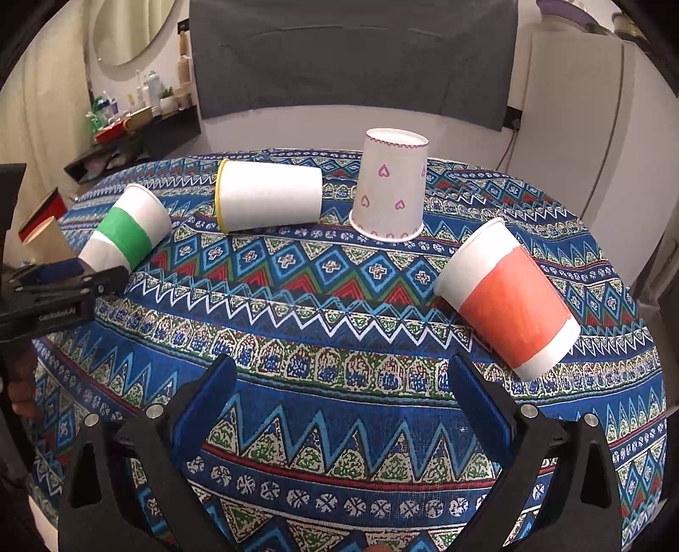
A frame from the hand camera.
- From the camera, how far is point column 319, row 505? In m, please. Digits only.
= 0.096
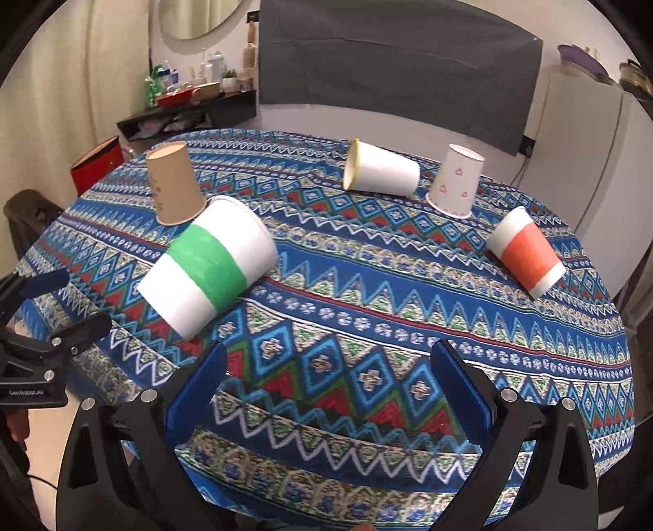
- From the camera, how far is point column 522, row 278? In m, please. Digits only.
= 0.216
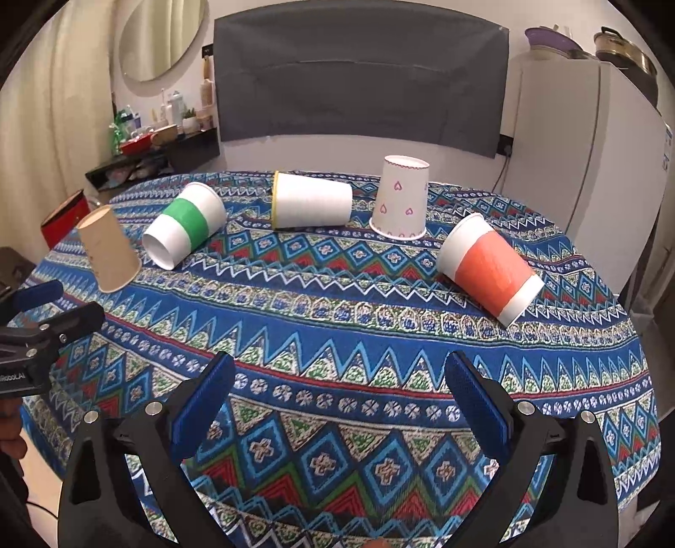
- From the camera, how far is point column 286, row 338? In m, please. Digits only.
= 0.194
